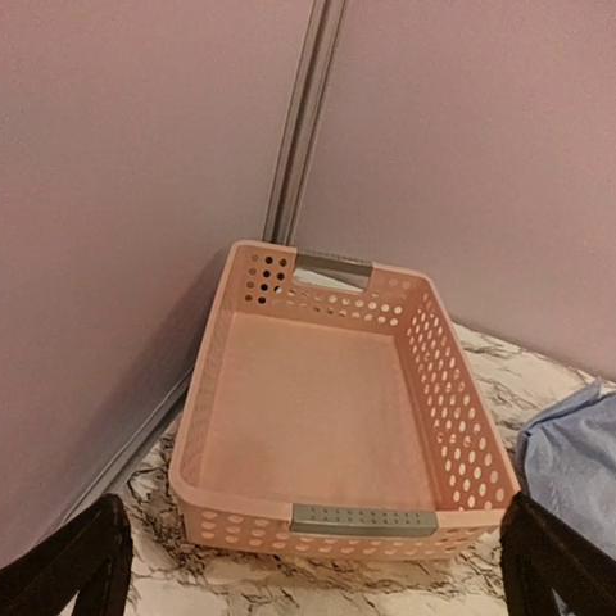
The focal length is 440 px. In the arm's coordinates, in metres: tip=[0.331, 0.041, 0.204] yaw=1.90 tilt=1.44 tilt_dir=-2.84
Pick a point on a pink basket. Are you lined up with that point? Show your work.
Pink basket: at (338, 436)
Going straight down, the gripper lands: below the picture
Offset right in the picture ~ 0.064 m
Offset up in the picture ~ 0.186 m
Picture right, in the arm's axes = (cos(yaw), sin(yaw)) = (cos(1.90), sin(1.90)) = (-0.323, 0.946)
Picture up, in the arm's axes = (-sin(yaw), cos(yaw)) = (-0.946, -0.323)
Move = offset right * picture right + offset up * picture up = 0.064 * (-0.323, 0.946) + 0.186 * (-0.946, -0.323) = (-0.197, 0.000) m
Target = tip + move = (0.331, 0.041) + (-0.197, 0.000) = (0.134, 0.041) m
Length of the move = sqrt((-0.197)**2 + 0.000**2) = 0.197 m
Lined up (within 0.02 m)? 0.197 >= 0.02, so no
